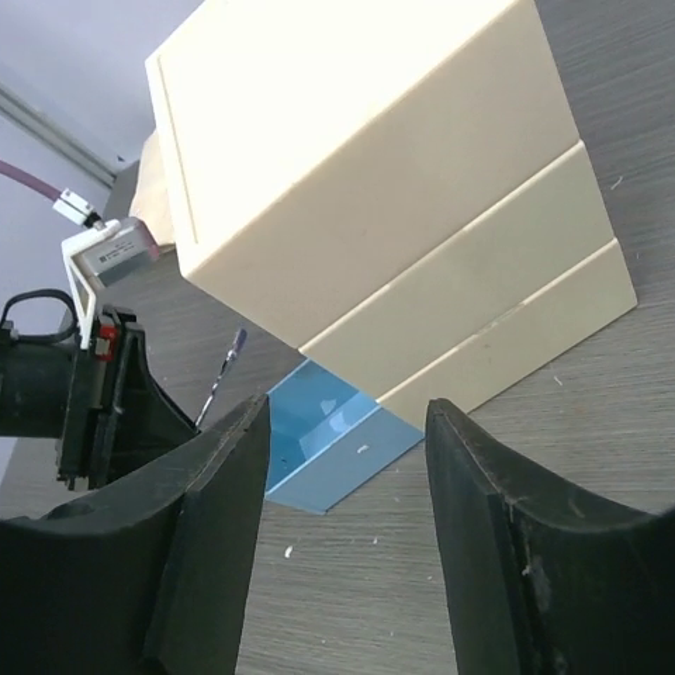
Query: Is the pulled-out light-blue drawer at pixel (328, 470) to the gripper's left or to its right?
Result: Left
Query: What forward distance along the approach axis separates the fingertips from the pulled-out light-blue drawer?
Result: Approx. 0.096 metres
